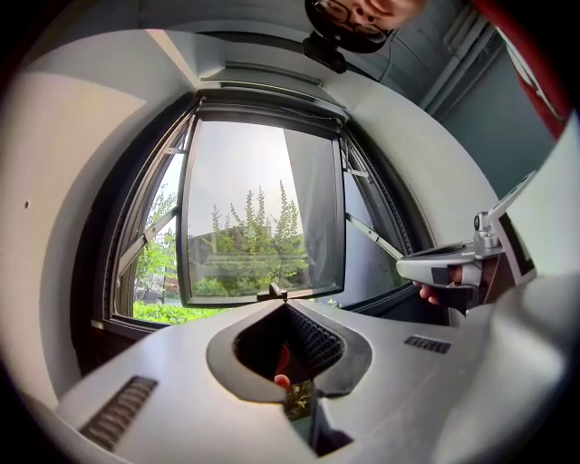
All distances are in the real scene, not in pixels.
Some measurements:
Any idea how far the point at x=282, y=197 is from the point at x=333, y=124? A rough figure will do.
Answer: 464 mm
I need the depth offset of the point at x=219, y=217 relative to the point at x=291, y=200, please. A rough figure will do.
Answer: -90 mm
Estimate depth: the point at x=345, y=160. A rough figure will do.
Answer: 590 mm
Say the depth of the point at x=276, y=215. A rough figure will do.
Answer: 554 mm
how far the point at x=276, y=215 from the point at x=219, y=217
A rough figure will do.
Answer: 223 mm
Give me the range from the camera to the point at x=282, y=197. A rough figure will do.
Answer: 561 mm
